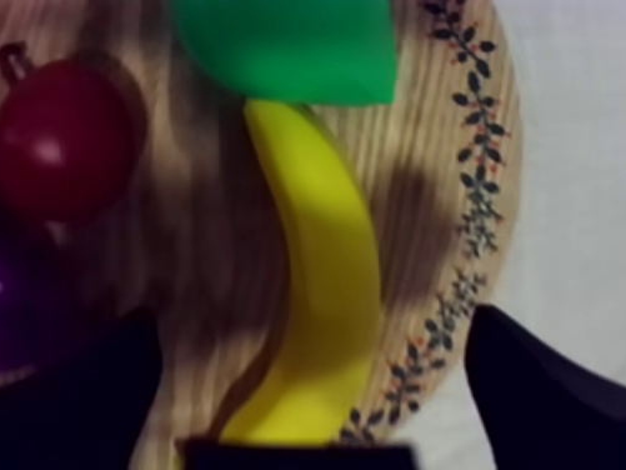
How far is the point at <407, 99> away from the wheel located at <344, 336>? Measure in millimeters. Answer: There isn't a wheel in this view.
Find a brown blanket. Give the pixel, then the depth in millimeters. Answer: There isn't a brown blanket in this view.
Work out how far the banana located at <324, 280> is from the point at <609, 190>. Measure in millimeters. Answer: 180mm
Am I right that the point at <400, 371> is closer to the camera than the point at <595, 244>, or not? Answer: Yes
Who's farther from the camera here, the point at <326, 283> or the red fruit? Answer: The point at <326, 283>
